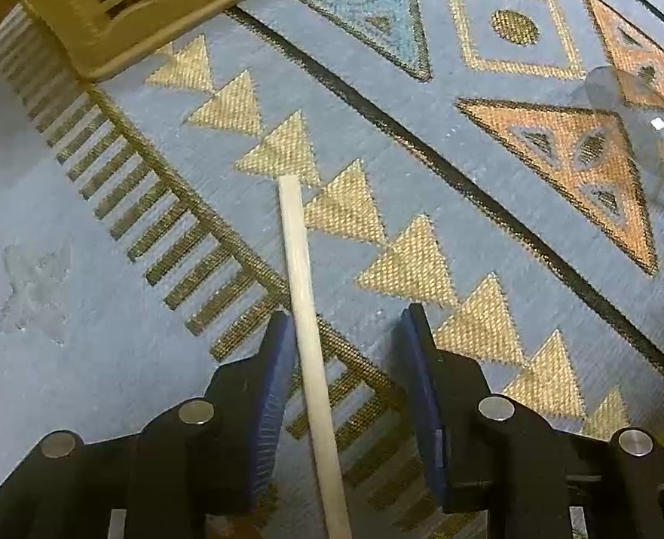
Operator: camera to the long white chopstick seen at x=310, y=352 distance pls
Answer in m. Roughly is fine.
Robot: 0.13 metres
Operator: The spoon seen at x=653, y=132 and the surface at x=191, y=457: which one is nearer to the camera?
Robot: The surface at x=191, y=457
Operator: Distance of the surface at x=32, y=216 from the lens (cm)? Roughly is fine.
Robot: 15 centimetres
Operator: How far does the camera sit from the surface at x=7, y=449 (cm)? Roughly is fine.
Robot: 13 centimetres
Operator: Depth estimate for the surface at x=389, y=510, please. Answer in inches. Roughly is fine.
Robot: 5 inches
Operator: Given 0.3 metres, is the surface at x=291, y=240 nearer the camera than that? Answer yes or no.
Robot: Yes
